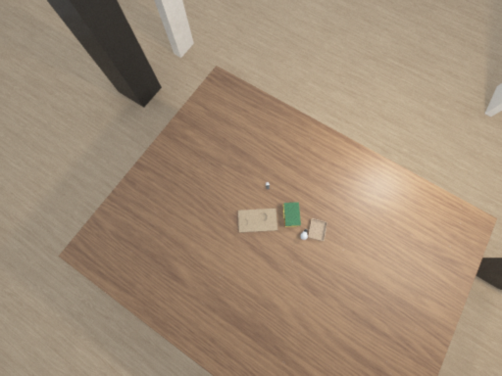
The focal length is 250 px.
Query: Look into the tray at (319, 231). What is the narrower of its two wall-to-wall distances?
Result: 6.2 centimetres
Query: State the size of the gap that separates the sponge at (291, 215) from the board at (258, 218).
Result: 3.1 centimetres
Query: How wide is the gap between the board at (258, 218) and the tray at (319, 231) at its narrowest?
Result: 12.8 centimetres
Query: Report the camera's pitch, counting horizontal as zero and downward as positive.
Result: 74°
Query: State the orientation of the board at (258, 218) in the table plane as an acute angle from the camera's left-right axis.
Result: 3°
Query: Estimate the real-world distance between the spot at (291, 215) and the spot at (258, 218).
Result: 14.0 centimetres
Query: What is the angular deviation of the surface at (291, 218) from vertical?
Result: 90°
